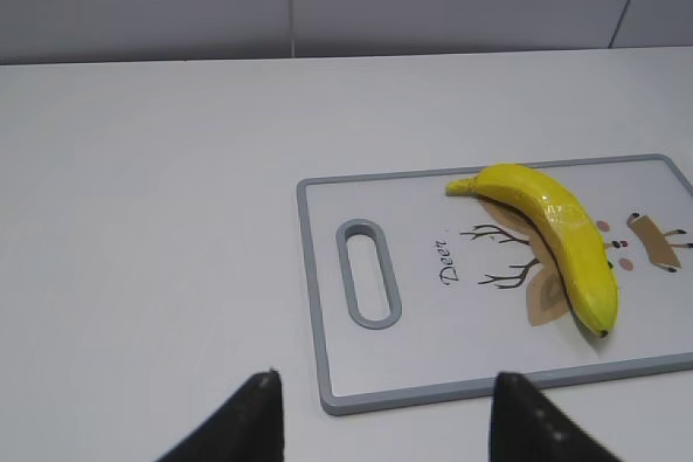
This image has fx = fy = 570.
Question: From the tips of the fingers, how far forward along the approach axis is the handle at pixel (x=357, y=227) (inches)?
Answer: about 14.0 in

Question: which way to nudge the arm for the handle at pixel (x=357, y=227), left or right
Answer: left

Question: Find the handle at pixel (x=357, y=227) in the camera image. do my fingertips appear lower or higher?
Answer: lower

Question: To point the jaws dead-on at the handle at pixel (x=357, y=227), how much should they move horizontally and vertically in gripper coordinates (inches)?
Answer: left: 0.8 in, down: 2.6 in

